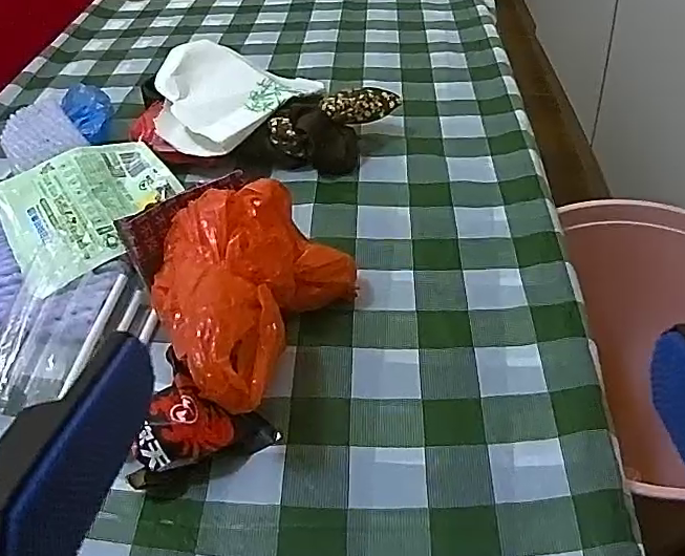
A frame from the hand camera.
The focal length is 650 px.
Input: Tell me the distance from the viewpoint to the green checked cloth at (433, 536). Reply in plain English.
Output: 24.7 cm or so.
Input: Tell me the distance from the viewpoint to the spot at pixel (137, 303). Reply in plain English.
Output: 34.1 cm or so.
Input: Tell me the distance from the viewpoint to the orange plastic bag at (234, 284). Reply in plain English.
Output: 27.2 cm or so.
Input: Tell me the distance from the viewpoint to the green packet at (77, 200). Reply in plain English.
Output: 37.0 cm or so.
